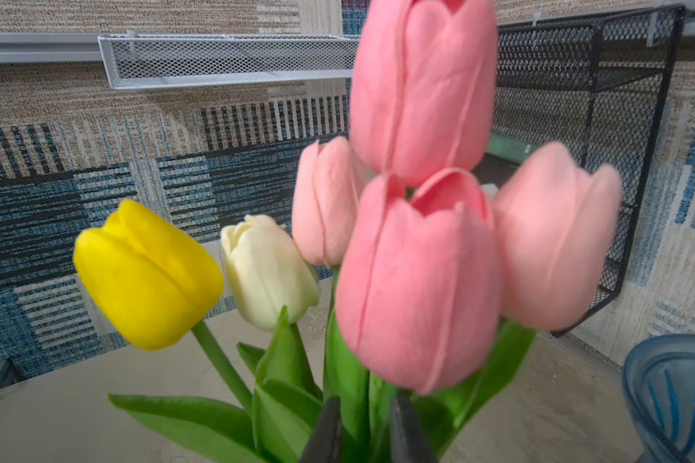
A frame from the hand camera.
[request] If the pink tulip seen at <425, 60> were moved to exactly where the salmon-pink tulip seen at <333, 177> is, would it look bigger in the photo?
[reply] no
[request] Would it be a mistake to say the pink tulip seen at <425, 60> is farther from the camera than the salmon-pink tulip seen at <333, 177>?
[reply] yes
